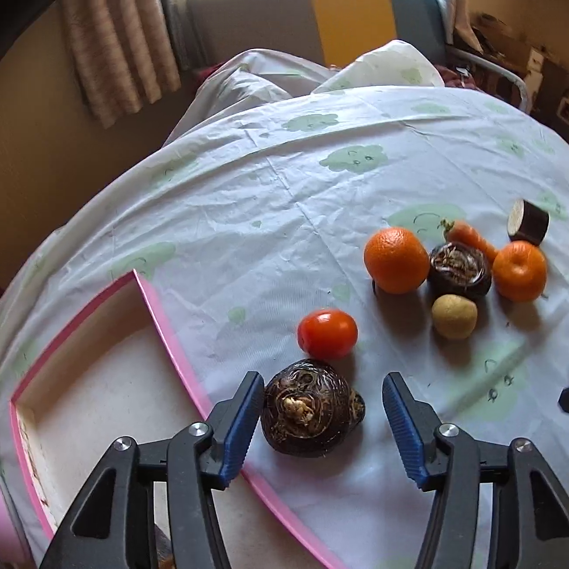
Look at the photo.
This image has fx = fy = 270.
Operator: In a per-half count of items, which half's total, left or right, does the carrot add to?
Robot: right
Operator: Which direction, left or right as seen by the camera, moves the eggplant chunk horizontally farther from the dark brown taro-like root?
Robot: right
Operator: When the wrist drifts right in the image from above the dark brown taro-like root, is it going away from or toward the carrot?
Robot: toward
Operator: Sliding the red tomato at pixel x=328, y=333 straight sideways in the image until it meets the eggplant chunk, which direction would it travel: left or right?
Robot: right
